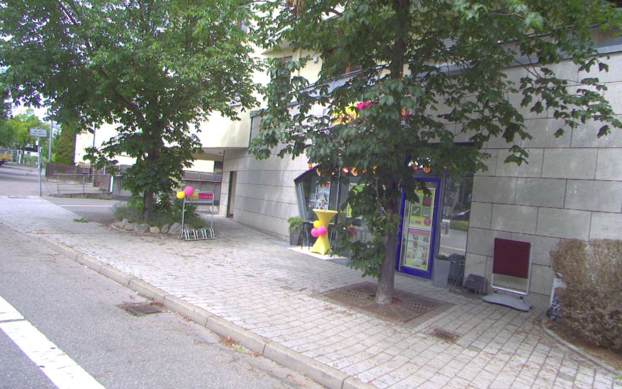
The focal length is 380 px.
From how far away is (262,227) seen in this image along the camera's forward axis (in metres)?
13.5

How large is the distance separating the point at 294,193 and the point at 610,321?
8641 mm

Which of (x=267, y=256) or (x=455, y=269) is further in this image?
(x=267, y=256)

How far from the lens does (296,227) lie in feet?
36.3

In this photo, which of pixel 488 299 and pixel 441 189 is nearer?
pixel 488 299

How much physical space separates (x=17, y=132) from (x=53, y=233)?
8724cm

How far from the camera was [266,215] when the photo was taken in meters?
13.4

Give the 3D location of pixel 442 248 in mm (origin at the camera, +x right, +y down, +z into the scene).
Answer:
(2842, 1106, 8075)

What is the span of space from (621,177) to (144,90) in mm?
10444

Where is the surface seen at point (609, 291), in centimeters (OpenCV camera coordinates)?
(375, 117, 458)

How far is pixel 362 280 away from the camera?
25.0 feet

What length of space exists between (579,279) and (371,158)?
3.26m

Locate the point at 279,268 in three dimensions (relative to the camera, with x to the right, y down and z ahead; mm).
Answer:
(-657, 1503, 7994)

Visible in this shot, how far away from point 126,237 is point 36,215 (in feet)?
15.4

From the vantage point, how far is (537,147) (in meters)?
6.84

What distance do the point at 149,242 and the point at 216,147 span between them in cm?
760

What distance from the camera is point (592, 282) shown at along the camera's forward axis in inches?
191

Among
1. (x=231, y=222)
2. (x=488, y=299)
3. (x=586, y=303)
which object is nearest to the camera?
(x=586, y=303)

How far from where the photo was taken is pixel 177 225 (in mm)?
11062

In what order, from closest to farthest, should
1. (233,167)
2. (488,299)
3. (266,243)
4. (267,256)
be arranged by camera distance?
(488,299) → (267,256) → (266,243) → (233,167)

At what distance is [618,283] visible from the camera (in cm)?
448

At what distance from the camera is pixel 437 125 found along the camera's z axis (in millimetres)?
5042

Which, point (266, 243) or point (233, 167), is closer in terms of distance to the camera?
point (266, 243)
